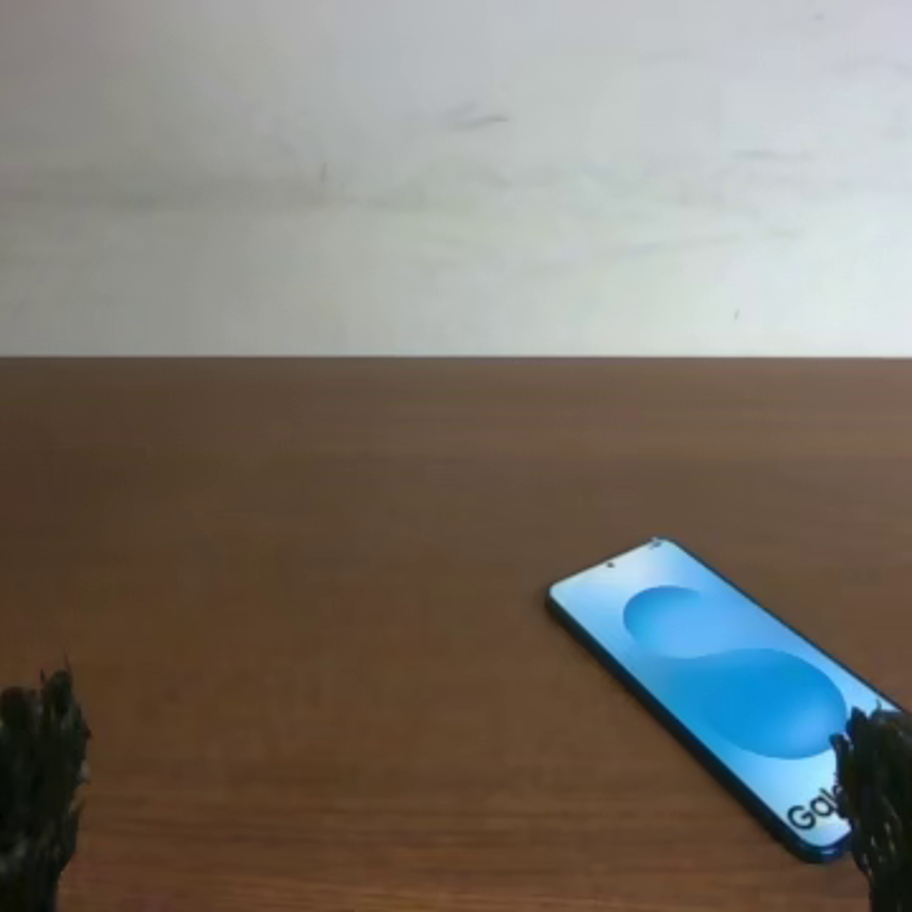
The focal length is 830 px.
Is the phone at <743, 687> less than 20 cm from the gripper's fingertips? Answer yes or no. no
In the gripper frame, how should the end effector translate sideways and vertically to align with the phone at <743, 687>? right: 10.6 cm / down: 15.4 cm
